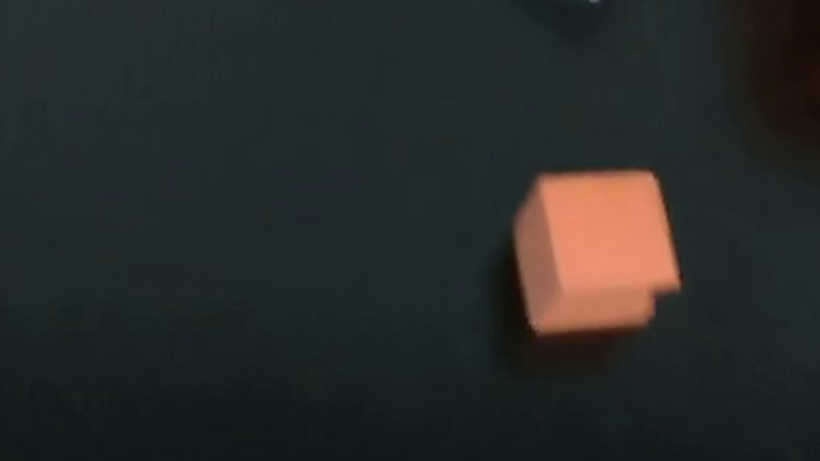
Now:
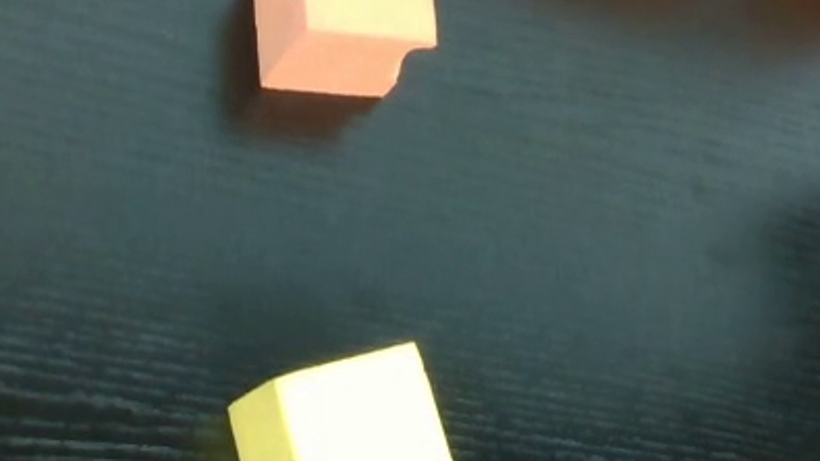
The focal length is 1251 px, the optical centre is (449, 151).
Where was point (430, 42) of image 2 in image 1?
[674, 282]
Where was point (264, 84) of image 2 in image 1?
[532, 325]
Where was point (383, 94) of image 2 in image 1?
[638, 324]
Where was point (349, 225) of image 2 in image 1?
[620, 444]
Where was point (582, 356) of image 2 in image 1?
out of view
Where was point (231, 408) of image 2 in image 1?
out of view
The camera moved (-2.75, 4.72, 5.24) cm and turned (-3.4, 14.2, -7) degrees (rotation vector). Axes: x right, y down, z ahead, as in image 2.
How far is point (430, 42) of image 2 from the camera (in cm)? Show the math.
In image 1: (674, 282)
Lens distortion: small
Corrected for the turn = (674, 282) rotated by (3.4, -14.2, 7) degrees = (349, 213)
Parallax in y = 213 − 42 = 171 px
Pixels from centre = 213 − 151 = 62 px
Depth = (focal length × move down − pixels from centre × move ahead) ÷ parallax = (1251 × 4.72 − 62 × 5.24) ÷ 171 = (5904.72 − 324.88) ÷ 171 = 5579.84 ÷ 171 = 32.6 cm
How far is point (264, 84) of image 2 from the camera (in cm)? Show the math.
In image 1: (532, 325)
Lens distortion: small
Corrected for the turn = (532, 325) rotated by (3.4, -14.2, 7) degrees = (203, 242)
Parallax in y = 242 − 84 = 158 px
Pixels from centre = 242 − 151 = 91 px
Depth = (focal length × move down − pixels from centre × move ahead) ÷ parallax = (1251 × 4.72 − 91 × 5.24) ÷ 158 = (5904.72 − 476.84) ÷ 158 = 5427.88 ÷ 158 = 34.4 cm
